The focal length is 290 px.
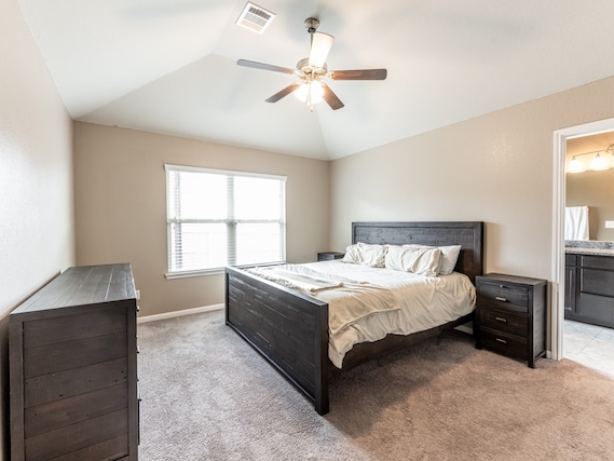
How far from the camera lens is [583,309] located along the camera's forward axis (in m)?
3.63

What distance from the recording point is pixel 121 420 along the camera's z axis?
4.56ft

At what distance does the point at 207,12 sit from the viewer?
229 cm

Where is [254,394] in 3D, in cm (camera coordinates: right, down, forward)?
(-40, 127, 227)

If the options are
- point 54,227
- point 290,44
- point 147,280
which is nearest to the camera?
point 54,227

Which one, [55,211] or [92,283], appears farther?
[55,211]

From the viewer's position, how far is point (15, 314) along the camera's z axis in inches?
48.0

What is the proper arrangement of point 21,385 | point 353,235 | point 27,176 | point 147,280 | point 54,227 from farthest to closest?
1. point 353,235
2. point 147,280
3. point 54,227
4. point 27,176
5. point 21,385

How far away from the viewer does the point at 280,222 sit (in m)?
5.11

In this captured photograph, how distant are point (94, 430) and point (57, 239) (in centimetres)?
184

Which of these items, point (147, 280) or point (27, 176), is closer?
point (27, 176)

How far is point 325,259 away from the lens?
5061 mm

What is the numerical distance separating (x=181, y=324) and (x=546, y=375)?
394cm

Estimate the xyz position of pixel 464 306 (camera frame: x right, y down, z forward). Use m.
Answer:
(1.67, 0.80, 3.01)

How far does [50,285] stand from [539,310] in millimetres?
3920

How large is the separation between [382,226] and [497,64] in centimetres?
242

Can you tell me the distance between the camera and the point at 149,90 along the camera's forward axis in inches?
135

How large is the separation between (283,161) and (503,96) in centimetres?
324

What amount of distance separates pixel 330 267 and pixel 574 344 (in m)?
2.80

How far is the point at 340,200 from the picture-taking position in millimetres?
5425

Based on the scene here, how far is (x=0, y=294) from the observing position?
4.15 ft

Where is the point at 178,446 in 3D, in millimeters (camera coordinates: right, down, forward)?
(-762, 1288, 1768)

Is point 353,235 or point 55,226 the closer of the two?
point 55,226
